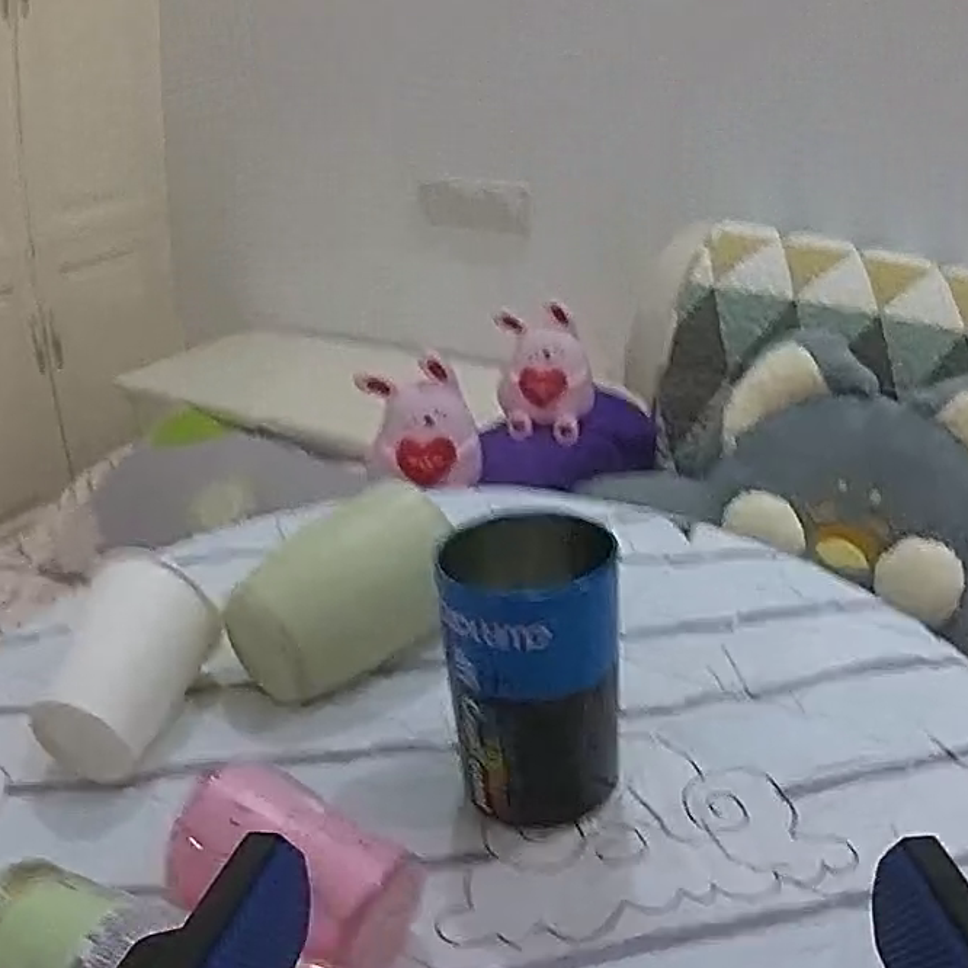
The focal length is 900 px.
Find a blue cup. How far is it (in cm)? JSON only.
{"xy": [567, 647], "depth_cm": 30.4}
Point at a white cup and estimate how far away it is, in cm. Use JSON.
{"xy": [147, 634], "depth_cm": 36.0}
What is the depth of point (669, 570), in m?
0.52
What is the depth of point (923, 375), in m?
0.98
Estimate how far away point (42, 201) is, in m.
1.57
